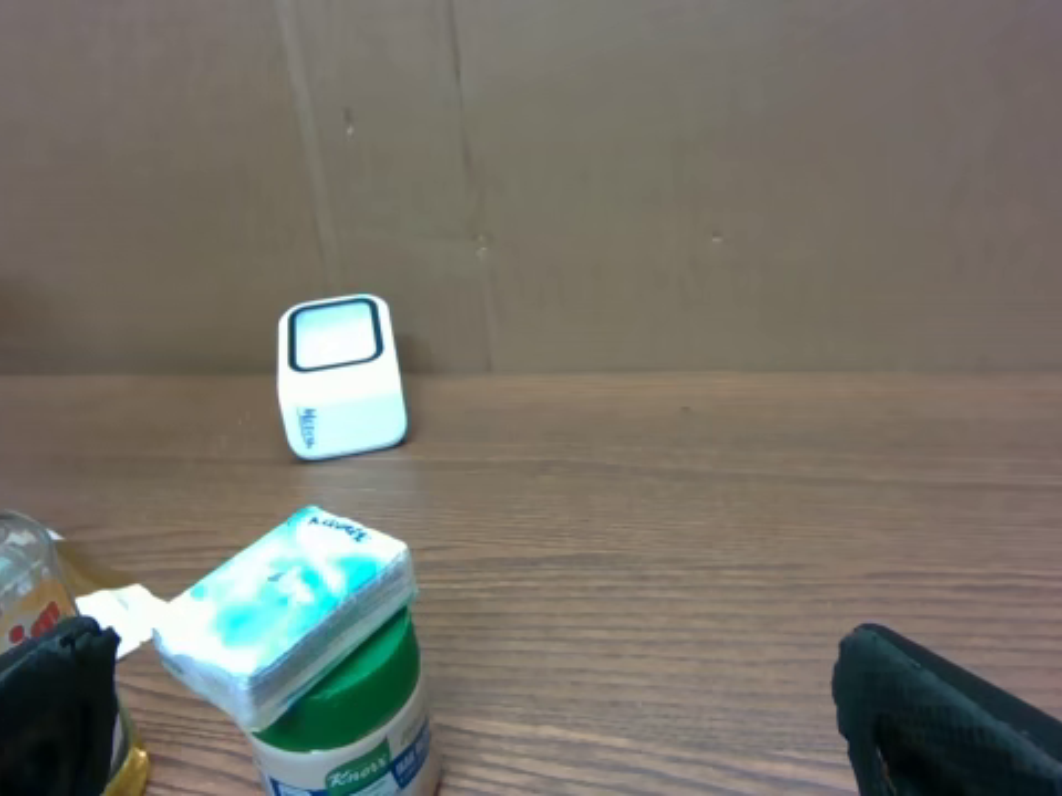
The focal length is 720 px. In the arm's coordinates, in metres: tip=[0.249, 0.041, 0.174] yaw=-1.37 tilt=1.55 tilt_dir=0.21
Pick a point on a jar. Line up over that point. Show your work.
Jar: at (357, 708)
Spot straight below the gripper: below the picture
Error right in the picture ≈ -0.057 m
Error up in the picture ≈ 0.093 m
Picture right, in the arm's axes = (cos(yaw), sin(yaw)) = (cos(-1.37), sin(-1.37)) = (0.199, -0.980)
Picture up, in the arm's axes = (-sin(yaw), cos(yaw)) = (0.980, 0.199)
Move = error right × picture right + error up × picture up = -0.057 × (0.199, -0.980) + 0.093 × (0.980, 0.199) = (0.080, 0.074) m
Goal = tip + move = (0.249, 0.041) + (0.080, 0.074) = (0.329, 0.115) m
Distance to move = √(0.080² + 0.074²) = 0.109 m
Lined up before moving (within 0.02 m)? 0.109 ≥ 0.02, so no
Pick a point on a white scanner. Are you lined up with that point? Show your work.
White scanner: at (339, 376)
Spot straight below the gripper: below the picture
Error right in the picture ≈ -0.130 m
Error up in the picture ≈ 0.407 m
Picture right, in the arm's axes = (cos(yaw), sin(yaw)) = (cos(-1.37), sin(-1.37)) = (0.199, -0.980)
Picture up, in the arm's axes = (-sin(yaw), cos(yaw)) = (0.980, 0.199)
Move = error right × picture right + error up × picture up = -0.130 × (0.199, -0.980) + 0.407 × (0.980, 0.199) = (0.373, 0.208) m
Goal = tip + move = (0.249, 0.041) + (0.373, 0.208) = (0.622, 0.249) m
Distance to move = √(0.373² + 0.208²) = 0.427 m
Lined up (within 0.02 m)? 0.427 ≥ 0.02, so no
